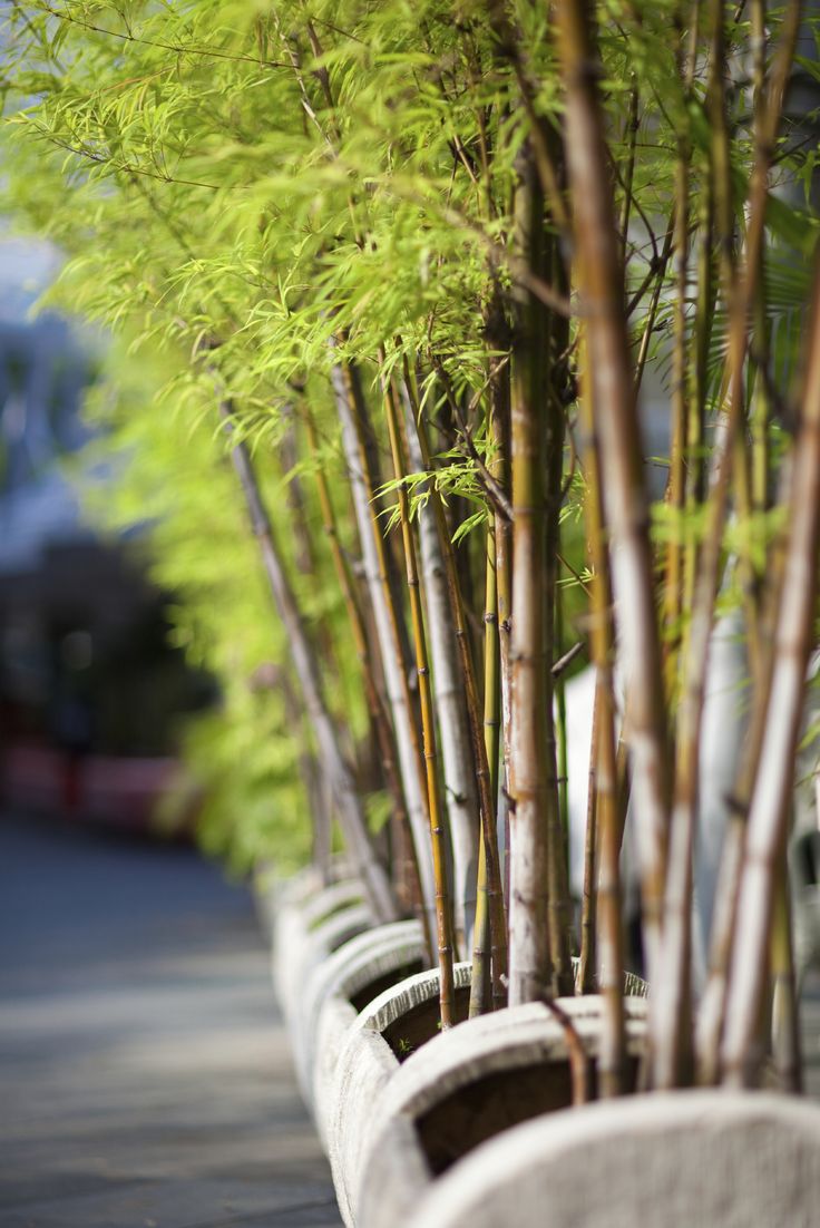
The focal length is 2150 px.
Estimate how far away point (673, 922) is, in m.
2.801
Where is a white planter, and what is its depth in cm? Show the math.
Pixel: (350, 997)
Endpoints: (311, 1105), (397, 922)
Size in the image = sqrt((397 - 311)^2 + (1105 - 922)^2) = 202 px
True size ≈ 41.4 cm
Depth = focal length * true size / size in the image = 2150 * 41.4 / 202 = 440.6 cm
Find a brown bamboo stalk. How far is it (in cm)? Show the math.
Pixel: (534, 636)
Endpoints: (528, 152), (534, 999)
Size in the image = sqrt((534 - 528)^2 + (999 - 152)^2) = 847 px
True size ≈ 127.2 cm
Depth = focal length * true size / size in the image = 2150 * 127.2 / 847 = 322.9 cm
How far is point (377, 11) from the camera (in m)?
3.292
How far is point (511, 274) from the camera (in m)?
3.263
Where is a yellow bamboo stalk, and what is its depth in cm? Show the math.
Pixel: (429, 727)
Endpoints: (389, 388), (454, 1022)
Size in the image = sqrt((454 - 389)^2 + (1022 - 388)^2) = 637 px
True size ≈ 110.8 cm
Depth = focal length * true size / size in the image = 2150 * 110.8 / 637 = 374.0 cm
